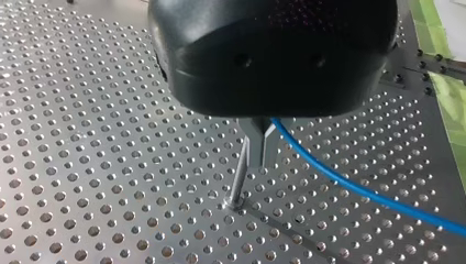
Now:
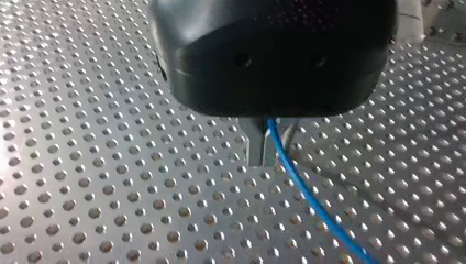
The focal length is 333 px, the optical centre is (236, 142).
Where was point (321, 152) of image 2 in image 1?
[270, 199]
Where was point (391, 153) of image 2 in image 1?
[335, 199]
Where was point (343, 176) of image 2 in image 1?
[289, 224]
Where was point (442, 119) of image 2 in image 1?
[383, 163]
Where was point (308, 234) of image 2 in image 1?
out of view
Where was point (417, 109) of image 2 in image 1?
[360, 153]
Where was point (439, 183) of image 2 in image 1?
[377, 228]
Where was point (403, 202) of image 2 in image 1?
[344, 249]
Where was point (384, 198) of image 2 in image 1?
[326, 246]
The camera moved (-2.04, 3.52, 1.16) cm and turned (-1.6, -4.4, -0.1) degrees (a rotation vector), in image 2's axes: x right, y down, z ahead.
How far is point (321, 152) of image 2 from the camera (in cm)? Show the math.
Match in image 1: (270, 199)
Lens distortion: small
Without the rotation = (270, 199) rotated by (1.6, 4.4, 0.1) degrees = (296, 190)
Parallax in y = 190 - 152 = 38 px
Pixels from centre = 190 - 142 = 48 px
Depth = (focal length × move down - pixels from centre × move ahead) / parallax = (333 × 3.52 - 48 × 1.16) / 38 = (1172.16 - 55.68) / 38 = 1116.48 / 38 = 29.4 cm
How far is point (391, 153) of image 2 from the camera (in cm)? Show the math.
Match in image 1: (335, 199)
Lens distortion: small
Without the rotation = (335, 199) rotated by (1.6, 4.4, 0.1) degrees = (363, 191)
Parallax in y = 191 - 153 = 38 px
Pixels from centre = 191 - 142 = 49 px
Depth = (focal length × move down - pixels from centre × move ahead) / parallax = (333 × 3.52 - 49 × 1.16) / 38 = (1172.16 - 56.84) / 38 = 1115.32 / 38 = 29.4 cm
